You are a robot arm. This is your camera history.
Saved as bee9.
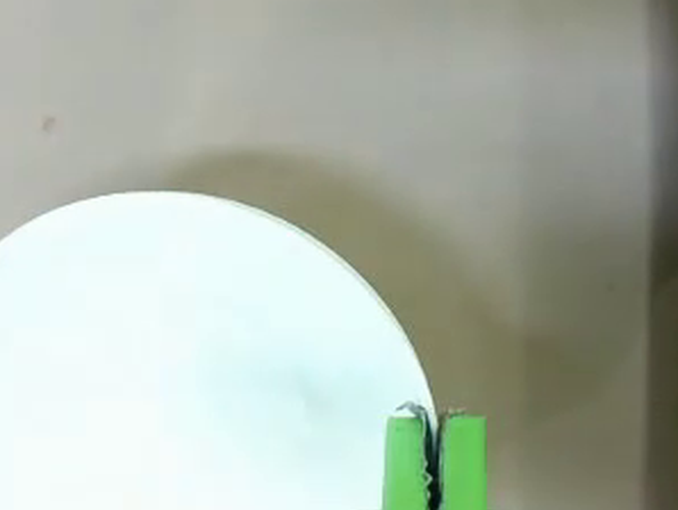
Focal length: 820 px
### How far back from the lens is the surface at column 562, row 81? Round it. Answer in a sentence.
From where the picture was taken, the surface at column 562, row 81 is about 18 cm away.

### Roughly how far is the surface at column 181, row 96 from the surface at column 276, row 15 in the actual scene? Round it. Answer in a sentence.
Measured point to point, the surface at column 181, row 96 and the surface at column 276, row 15 are 3 cm apart.

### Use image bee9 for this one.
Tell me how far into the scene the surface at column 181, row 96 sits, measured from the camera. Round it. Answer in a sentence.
The distance between the lens and the surface at column 181, row 96 is 20 cm.

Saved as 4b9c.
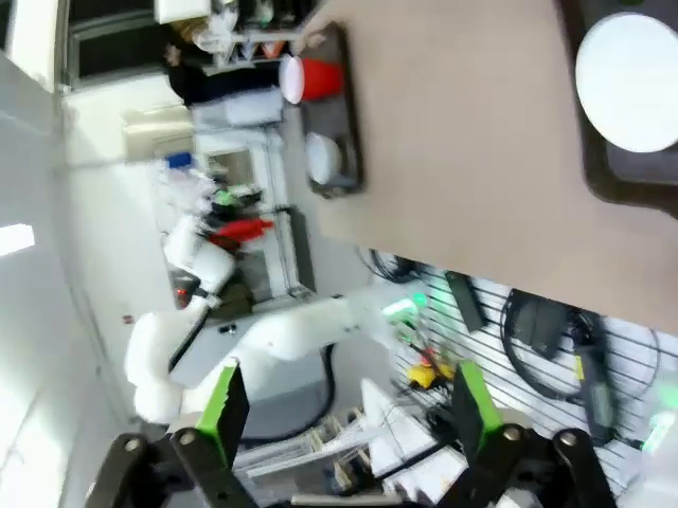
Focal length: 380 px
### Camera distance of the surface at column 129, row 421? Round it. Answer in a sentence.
The z-distance from the camera to the surface at column 129, row 421 is 416 cm.

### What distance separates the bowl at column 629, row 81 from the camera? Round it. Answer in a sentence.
In camera coordinates, the bowl at column 629, row 81 has a depth of 21 cm.

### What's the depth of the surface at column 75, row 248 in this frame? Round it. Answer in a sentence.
The camera's distance to the surface at column 75, row 248 comes out to 367 cm.

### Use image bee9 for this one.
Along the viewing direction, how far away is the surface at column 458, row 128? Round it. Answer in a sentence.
From where the picture was taken, the surface at column 458, row 128 is about 19 cm away.

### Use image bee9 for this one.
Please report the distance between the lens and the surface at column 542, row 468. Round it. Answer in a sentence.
From where the picture was taken, the surface at column 542, row 468 is about 20 cm away.

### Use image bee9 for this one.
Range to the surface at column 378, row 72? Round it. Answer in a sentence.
The surface at column 378, row 72 is at a depth of 19 cm.

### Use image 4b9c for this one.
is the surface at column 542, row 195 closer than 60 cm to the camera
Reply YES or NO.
YES.

